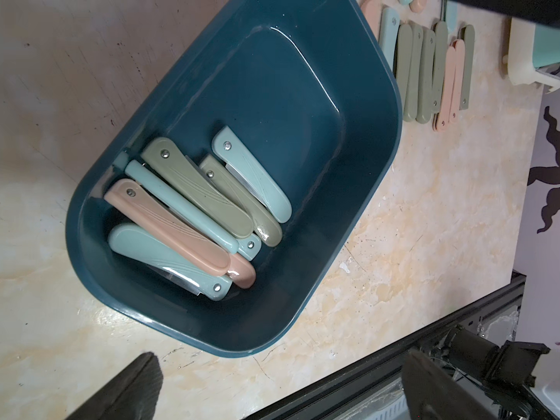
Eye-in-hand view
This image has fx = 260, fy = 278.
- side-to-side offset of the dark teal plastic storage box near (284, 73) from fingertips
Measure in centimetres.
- right 0.6 cm
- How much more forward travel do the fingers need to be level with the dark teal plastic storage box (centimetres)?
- 19.8 cm
